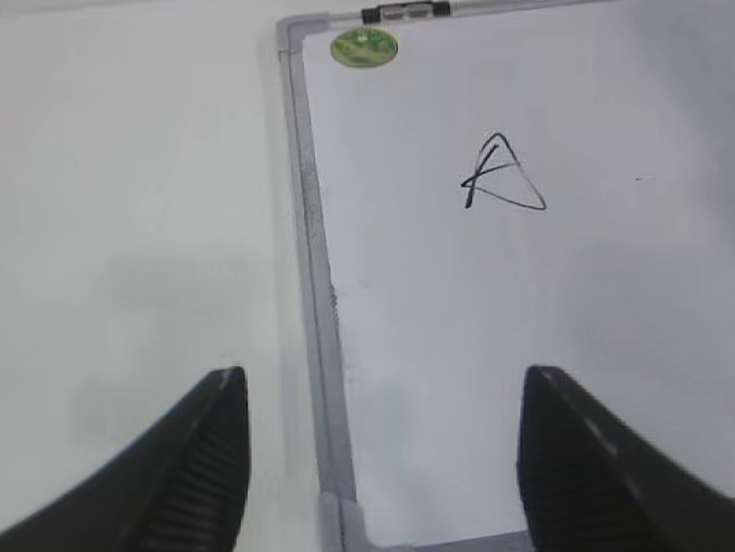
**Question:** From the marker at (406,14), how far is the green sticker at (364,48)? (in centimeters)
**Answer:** Approximately 4.4 cm

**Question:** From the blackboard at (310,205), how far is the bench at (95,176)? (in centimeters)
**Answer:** Approximately 12.7 cm

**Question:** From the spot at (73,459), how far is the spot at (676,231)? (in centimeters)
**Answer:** Approximately 30.6 cm

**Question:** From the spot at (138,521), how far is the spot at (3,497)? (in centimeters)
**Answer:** Approximately 26.3 cm

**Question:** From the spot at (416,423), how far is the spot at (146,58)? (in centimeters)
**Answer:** Approximately 30.0 cm

